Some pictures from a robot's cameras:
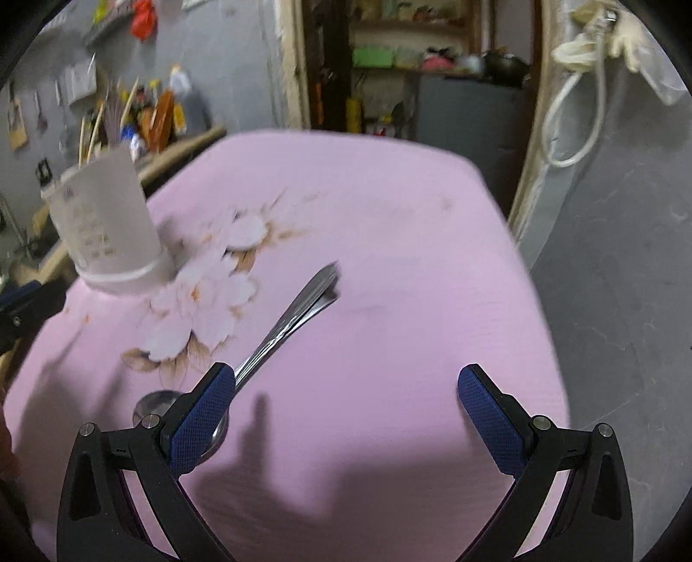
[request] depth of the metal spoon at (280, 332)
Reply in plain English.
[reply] The metal spoon at (280, 332) appears at a camera distance of 15.9 centimetres.
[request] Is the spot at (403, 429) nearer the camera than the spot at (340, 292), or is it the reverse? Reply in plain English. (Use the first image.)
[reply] The spot at (403, 429) and the spot at (340, 292) differ in depth, and the closer of them is the spot at (403, 429).
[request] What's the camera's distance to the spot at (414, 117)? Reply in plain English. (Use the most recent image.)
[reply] The distance between the lens and the spot at (414, 117) is 87.7 centimetres.
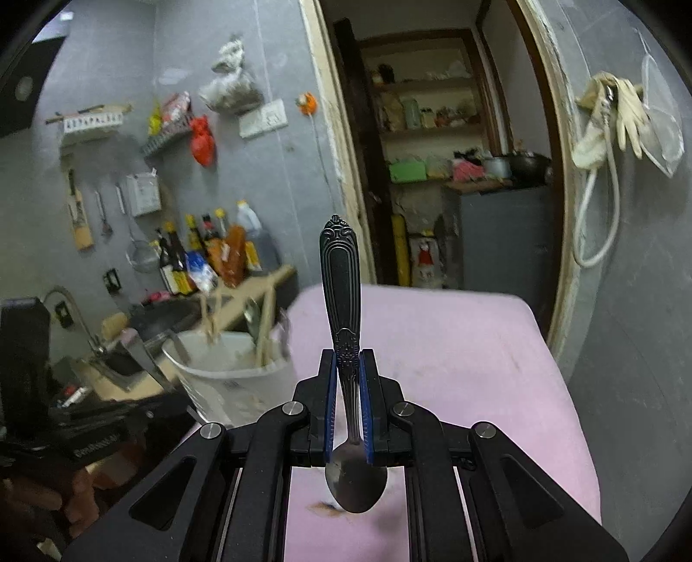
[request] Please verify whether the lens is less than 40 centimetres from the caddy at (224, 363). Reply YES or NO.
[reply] YES
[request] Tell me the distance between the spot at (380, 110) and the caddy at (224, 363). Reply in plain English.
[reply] Taking depth into account, the spot at (380, 110) and the caddy at (224, 363) are 195.5 centimetres apart.
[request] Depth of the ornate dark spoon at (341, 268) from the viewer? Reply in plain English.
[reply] In this image, the depth of the ornate dark spoon at (341, 268) is roughly 9.7 centimetres.
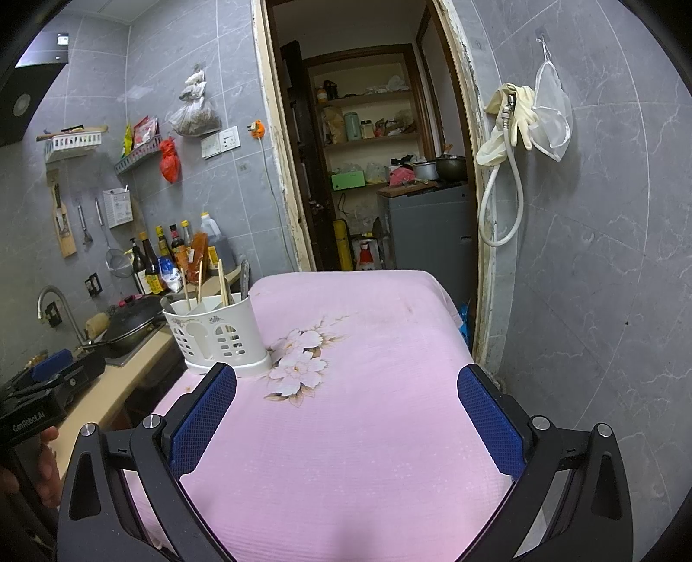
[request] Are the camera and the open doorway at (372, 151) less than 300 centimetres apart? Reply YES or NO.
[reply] YES
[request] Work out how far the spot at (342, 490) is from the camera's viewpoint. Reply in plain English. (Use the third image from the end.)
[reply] The camera depth at the spot at (342, 490) is 9.7 centimetres.
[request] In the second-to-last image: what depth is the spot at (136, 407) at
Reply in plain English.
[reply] Looking through the camera, the spot at (136, 407) is about 13.1 centimetres away.
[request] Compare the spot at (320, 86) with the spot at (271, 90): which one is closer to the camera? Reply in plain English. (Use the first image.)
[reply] Measured from the camera, the closer of the spot at (320, 86) and the spot at (271, 90) is the spot at (271, 90).
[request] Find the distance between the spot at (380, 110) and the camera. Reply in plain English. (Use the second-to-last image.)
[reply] Judging by eye, the spot at (380, 110) is 161.3 centimetres from the camera.
